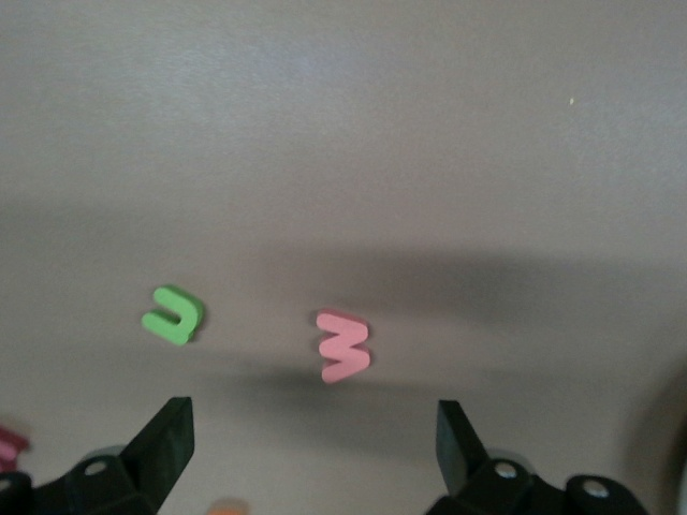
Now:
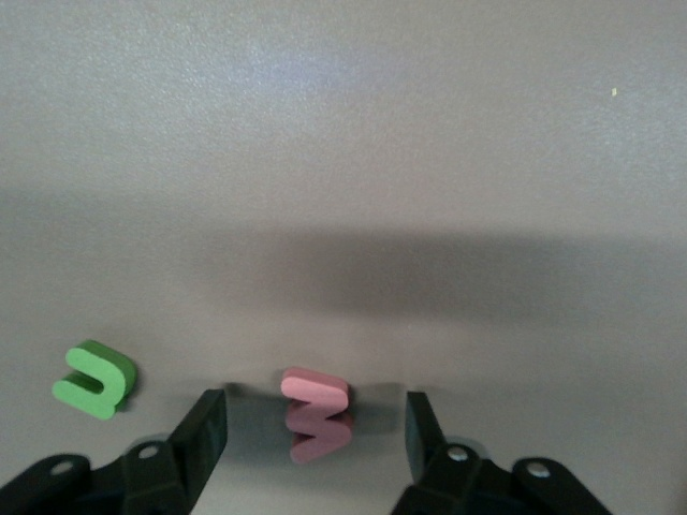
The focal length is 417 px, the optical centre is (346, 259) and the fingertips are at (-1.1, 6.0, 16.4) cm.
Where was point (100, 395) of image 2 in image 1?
[178, 325]
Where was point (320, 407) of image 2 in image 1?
[346, 338]
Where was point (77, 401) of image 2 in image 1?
[160, 330]
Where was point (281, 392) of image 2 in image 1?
[316, 325]
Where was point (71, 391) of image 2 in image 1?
[156, 321]
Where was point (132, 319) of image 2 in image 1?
[203, 268]
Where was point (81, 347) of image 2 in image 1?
[165, 287]
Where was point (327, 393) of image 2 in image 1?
[352, 327]
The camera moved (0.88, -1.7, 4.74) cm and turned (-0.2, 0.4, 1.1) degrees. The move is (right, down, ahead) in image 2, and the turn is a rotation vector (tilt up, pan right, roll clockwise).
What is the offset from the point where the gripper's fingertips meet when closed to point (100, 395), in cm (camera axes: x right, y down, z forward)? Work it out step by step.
Same point in image 1: (178, 325)
Lens distortion: small
Without the rotation = (178, 325) rotated by (0.2, -0.4, -1.1) degrees = (176, 327)
Parallax in x = 176 - 100 = 76 px
Pixels from centre = 176 - 346 = -170 px
Depth = (focal length * move right - pixels from centre * move ahead) / parallax = (417 * 0.88 - (-170) * 4.74) / 76 = (366.96 - (-805.8)) / 76 = 1172.76 / 76 = 15.4 cm
Right of the camera = (x - centre x) * depth / focal length = (100 - 346) * 15.4 / 417 = -9.1 cm
Down from the camera = (y - centre y) * depth / focal length = (395 - 259) * 15.4 / 417 = 5.0 cm
Offset = (right, down, depth) - fingertips = (-9.1, 5.0, 15.4) - (-1.1, 6.0, 16.4) = (-8.0, -1.0, -1.0) cm
Is that point where the fingertips would close? no
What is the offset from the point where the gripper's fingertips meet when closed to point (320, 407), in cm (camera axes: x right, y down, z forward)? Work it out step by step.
Same point in image 1: (346, 338)
Lens distortion: small
Without the rotation = (346, 338) rotated by (0.2, -0.4, -1.1) degrees = (345, 337)
Parallax in y = 337 - 407 = -70 px
Pixels from centre = 337 - 259 = 78 px
Depth = (focal length * move down - pixels from centre * move ahead) / parallax = (417 * (-1.7) - 78 * 4.74) / (-70) = (-708.9 - 369.72) / (-70) = -1078.62 / (-70) = 15.4 cm
Right of the camera = (x - centre x) * depth / focal length = (320 - 346) * 15.4 / 417 = -1.0 cm
Down from the camera = (y - centre y) * depth / focal length = (407 - 259) * 15.4 / 417 = 5.5 cm
Offset = (right, down, depth) - fingertips = (-1.0, 5.5, 15.4) - (-1.1, 6.0, 16.4) = (0.1, -0.5, -1.0) cm
Is that point where the fingertips would close? yes
